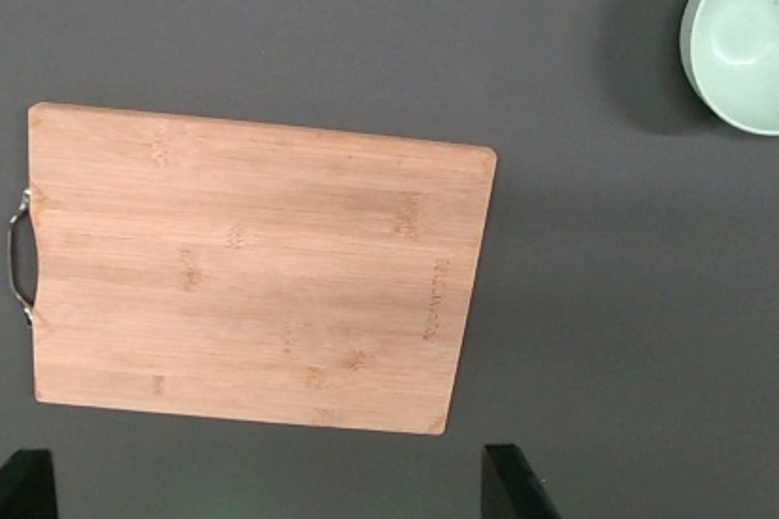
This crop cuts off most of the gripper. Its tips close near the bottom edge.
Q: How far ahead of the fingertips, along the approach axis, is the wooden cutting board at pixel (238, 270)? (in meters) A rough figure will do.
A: approx. 0.39 meters
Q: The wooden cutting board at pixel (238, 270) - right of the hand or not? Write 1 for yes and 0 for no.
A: 0
